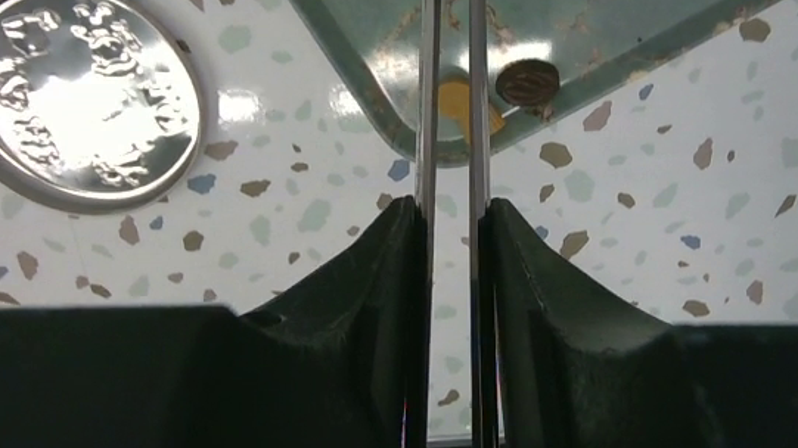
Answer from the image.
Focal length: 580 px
If you push the lid toward the centre of the photo, on which side of it are you, left or right? left
Moving the lid away from the photo's centre by pulling: which side is the puller on, left or right? left
